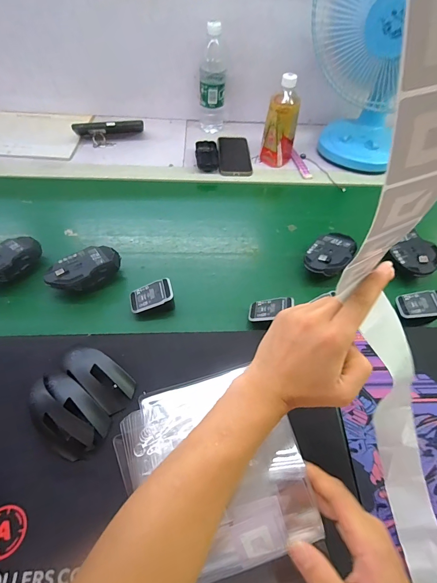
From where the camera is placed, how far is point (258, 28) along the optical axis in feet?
2.37

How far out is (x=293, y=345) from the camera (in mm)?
271

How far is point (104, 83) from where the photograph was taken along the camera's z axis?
0.80 m

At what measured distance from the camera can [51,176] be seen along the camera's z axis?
693 mm

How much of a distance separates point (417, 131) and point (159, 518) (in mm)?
293

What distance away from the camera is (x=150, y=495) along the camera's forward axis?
0.25 meters

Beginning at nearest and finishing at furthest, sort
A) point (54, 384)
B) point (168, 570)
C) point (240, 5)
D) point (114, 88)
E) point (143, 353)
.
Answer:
point (168, 570) < point (54, 384) < point (143, 353) < point (240, 5) < point (114, 88)

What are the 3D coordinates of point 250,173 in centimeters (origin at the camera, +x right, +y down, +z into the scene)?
(7.3, -27.3, 73.6)

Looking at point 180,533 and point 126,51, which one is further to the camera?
point 126,51

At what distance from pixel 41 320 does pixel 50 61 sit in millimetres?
668

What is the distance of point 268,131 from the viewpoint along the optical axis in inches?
28.11

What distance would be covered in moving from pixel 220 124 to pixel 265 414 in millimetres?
815

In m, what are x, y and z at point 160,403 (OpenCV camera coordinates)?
(-0.065, 0.125, 0.358)

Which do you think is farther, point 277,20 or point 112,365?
point 277,20

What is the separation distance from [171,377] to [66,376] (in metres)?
0.14

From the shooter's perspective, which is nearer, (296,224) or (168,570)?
(168,570)

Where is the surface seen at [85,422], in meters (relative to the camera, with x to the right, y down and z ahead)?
(-0.163, 0.160, 0.391)

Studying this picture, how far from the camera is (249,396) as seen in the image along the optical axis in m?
0.28

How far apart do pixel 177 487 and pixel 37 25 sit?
3.140 ft

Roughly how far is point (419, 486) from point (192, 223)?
1.771 feet

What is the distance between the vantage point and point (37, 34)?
72.5 cm

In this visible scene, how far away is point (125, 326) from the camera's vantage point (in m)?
0.49

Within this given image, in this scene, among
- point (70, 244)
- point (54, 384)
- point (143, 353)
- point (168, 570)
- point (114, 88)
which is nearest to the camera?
point (168, 570)
